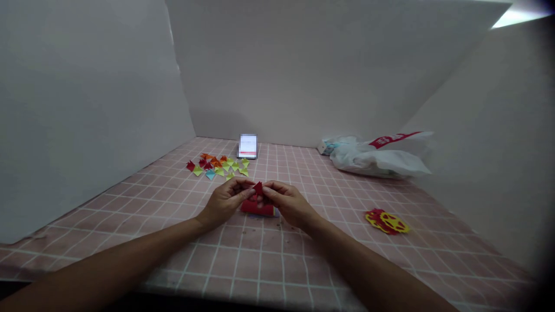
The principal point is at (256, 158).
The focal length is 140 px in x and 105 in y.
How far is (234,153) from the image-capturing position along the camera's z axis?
0.576 metres

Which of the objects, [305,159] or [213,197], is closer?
[213,197]

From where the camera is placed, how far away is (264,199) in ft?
0.936

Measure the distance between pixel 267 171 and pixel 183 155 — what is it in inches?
13.27

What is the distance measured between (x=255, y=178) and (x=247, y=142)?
23.0 centimetres

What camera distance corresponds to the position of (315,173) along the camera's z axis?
1.617 feet

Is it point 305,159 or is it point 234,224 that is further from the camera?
point 305,159

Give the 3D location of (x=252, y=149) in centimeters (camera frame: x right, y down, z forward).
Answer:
(-1.8, -4.9, 56.0)

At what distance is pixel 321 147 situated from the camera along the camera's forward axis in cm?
62.1

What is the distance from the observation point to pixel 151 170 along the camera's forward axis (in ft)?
1.422

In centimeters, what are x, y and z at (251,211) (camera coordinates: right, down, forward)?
(-1.1, 16.2, 31.2)

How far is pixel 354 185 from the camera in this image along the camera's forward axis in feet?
1.480

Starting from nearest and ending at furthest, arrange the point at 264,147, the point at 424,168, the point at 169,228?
the point at 169,228 < the point at 424,168 < the point at 264,147

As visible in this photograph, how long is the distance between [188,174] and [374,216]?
0.541m

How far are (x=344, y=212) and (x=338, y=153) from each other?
318 millimetres

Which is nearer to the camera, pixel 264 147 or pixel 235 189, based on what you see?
pixel 235 189

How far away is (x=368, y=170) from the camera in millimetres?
472

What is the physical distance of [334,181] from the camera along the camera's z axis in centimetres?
46.4

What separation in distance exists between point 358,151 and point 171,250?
643 millimetres

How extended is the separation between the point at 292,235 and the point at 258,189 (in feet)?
0.469

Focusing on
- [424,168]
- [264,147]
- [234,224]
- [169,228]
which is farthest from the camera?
[264,147]

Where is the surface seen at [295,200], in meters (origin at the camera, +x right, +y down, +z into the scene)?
(0.072, 0.103, 0.251)

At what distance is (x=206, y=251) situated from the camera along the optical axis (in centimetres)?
24.6
